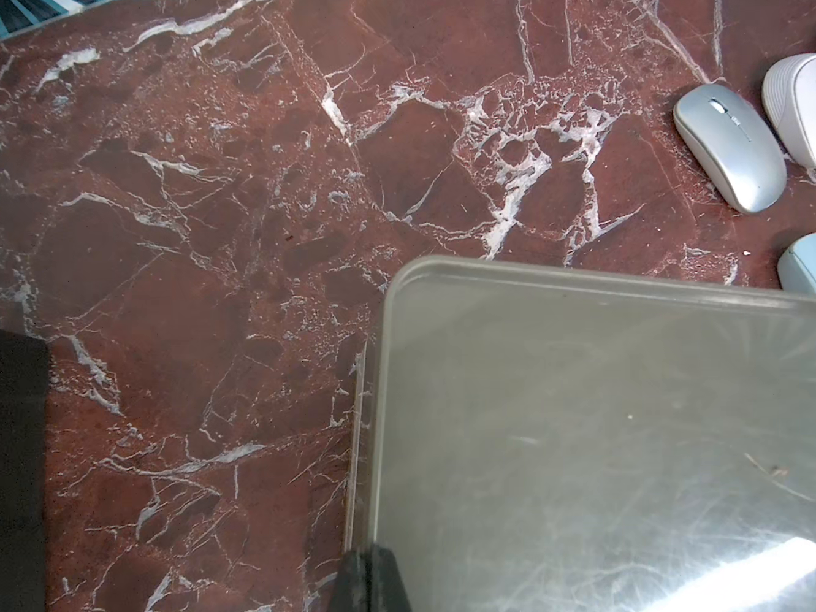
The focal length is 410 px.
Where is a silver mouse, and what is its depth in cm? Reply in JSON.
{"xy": [724, 131], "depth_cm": 33.8}
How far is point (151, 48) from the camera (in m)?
0.345
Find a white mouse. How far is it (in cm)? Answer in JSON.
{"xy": [810, 103], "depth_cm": 34.3}
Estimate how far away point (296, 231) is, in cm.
32.9
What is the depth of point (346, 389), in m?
0.314
